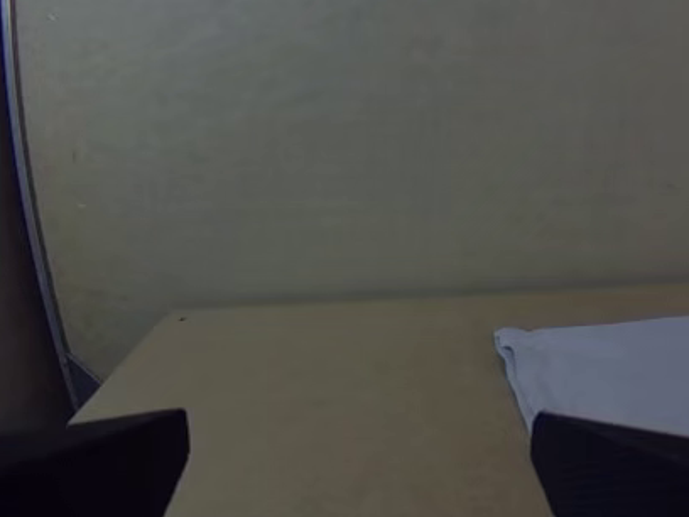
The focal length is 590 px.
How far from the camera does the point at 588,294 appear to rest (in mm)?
492

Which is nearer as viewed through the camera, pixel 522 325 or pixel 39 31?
pixel 522 325

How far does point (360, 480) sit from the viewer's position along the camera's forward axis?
289 mm

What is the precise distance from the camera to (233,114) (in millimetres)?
554

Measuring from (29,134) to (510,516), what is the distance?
1.973ft

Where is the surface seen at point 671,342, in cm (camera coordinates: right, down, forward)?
(24.8, 6.2, 39.2)

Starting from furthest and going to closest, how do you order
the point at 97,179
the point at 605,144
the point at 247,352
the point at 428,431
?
the point at 97,179
the point at 605,144
the point at 247,352
the point at 428,431

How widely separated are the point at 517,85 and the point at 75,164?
46.4cm

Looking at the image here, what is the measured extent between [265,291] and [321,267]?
65mm

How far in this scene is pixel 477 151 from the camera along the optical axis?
0.546 metres

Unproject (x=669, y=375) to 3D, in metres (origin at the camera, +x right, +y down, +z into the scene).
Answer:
(0.220, 0.079, 0.347)

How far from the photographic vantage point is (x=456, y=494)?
0.885 feet

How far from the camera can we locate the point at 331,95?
0.542 m

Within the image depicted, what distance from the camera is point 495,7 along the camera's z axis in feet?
1.653

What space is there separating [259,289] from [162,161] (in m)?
0.167

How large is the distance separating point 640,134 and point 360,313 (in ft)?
1.086

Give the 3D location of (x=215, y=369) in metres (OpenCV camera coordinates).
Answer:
(-0.095, 0.081, 0.419)

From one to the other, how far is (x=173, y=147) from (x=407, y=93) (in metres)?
0.239

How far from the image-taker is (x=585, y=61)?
50.9 centimetres

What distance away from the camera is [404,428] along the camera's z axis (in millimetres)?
331

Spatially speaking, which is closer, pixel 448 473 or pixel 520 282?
pixel 448 473

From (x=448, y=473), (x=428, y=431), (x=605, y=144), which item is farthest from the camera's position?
(x=605, y=144)

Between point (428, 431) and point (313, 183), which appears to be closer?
point (428, 431)
